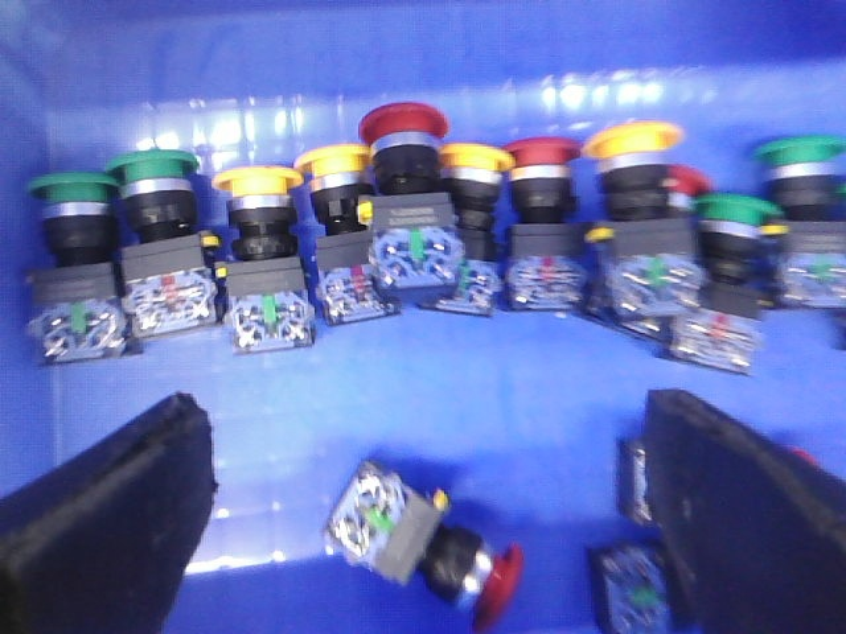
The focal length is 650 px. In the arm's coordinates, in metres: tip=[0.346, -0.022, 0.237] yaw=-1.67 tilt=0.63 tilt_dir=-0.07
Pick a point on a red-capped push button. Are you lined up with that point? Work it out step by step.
Red-capped push button: pixel (423, 536)
Going straight down, the gripper lands at: (416, 473)
Gap right in the picture ≈ 0.003 m
Gap up in the picture ≈ -0.024 m
Picture right, in the arm's axes = (cos(yaw), sin(yaw)) = (cos(-1.67), sin(-1.67)) = (-0.099, -0.995)
Picture up, in the arm's axes = (-sin(yaw), cos(yaw)) = (0.995, -0.099)
Move = gap right * picture right + gap up * picture up = 0.003 * (-0.099, -0.995) + (-0.024) * (0.995, -0.099) = (-0.024, -0.001) m
Goal = tip + move = (0.346, -0.022) + (-0.024, -0.001) = (0.322, -0.023) m
Length of the move = sqrt((-0.024)^2 + (-0.001)^2) = 0.024 m
Lined up (within 0.02 m)? 0.024 >= 0.02, so no
